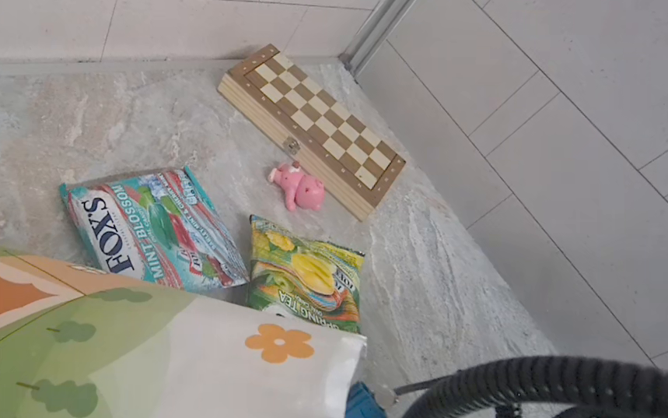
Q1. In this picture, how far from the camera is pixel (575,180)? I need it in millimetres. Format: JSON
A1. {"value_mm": 798}

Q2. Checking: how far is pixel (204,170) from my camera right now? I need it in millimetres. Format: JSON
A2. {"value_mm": 570}

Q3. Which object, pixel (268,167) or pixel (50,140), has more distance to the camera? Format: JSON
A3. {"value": "pixel (268,167)"}

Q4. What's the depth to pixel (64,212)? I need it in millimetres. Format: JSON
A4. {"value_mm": 433}

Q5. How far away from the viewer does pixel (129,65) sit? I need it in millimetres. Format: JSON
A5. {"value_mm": 591}

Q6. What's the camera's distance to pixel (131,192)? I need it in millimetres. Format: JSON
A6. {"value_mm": 480}

